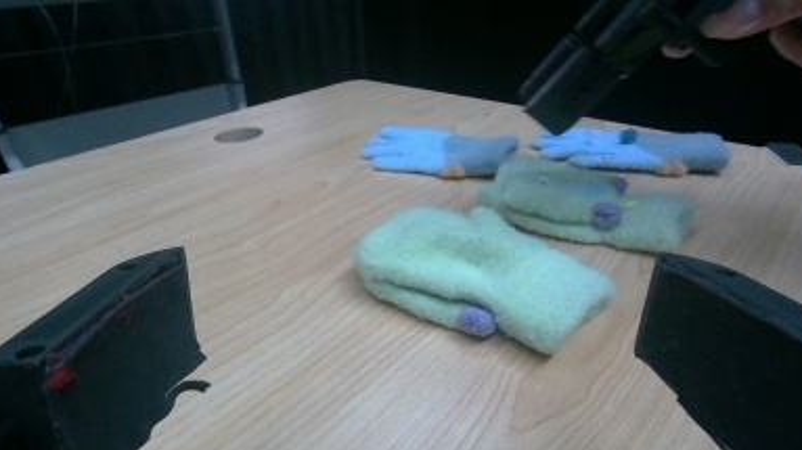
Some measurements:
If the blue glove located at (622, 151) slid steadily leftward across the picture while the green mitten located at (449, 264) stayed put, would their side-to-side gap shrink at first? Yes.
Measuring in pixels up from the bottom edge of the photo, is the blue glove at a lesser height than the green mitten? No.
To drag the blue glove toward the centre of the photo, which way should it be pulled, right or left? Left.
